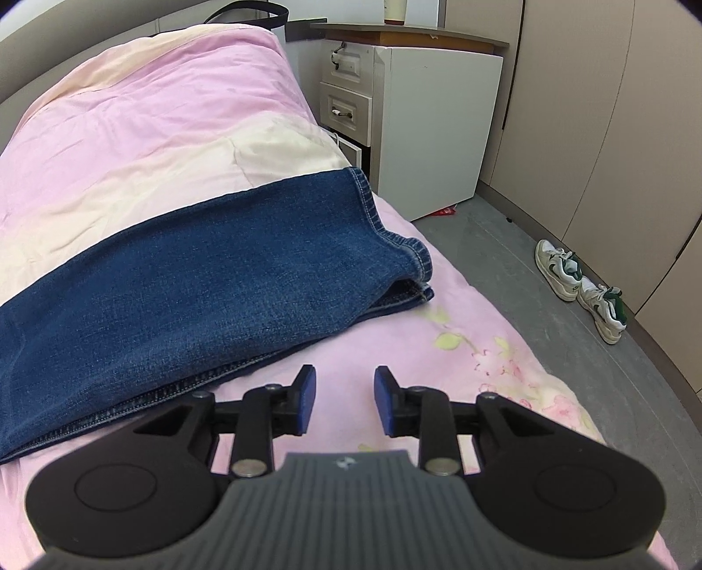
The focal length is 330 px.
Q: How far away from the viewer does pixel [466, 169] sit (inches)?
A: Depth: 48.0 inches.
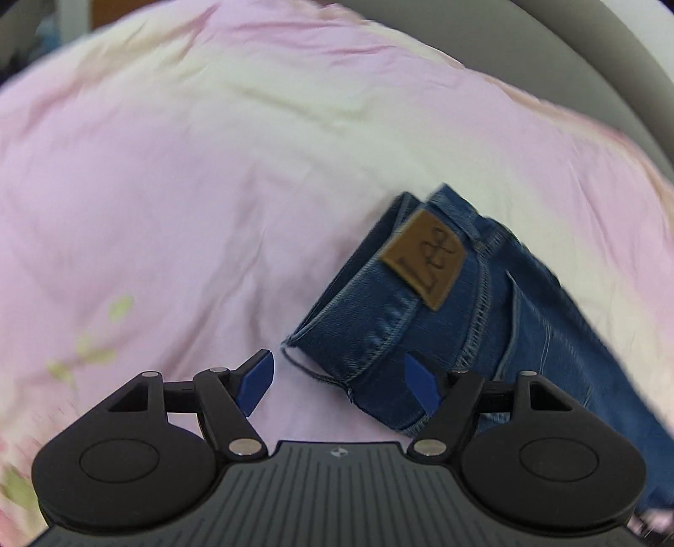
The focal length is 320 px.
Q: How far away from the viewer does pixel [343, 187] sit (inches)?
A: Depth: 10.6 inches.
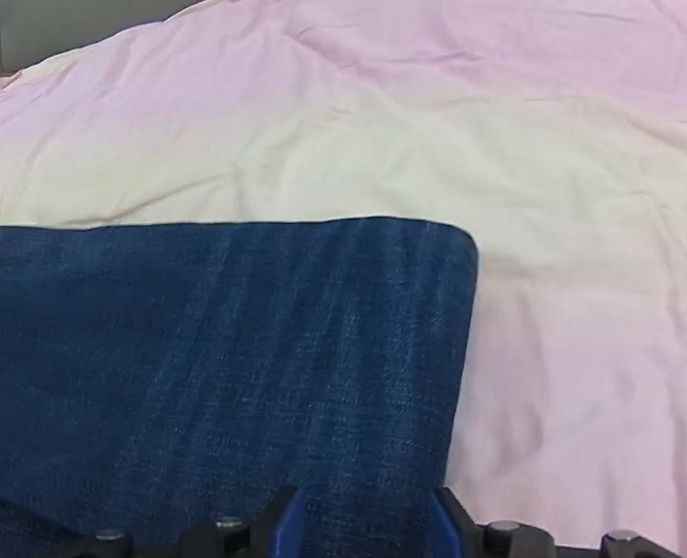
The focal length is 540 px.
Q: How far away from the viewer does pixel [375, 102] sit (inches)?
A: Depth: 17.0 inches.
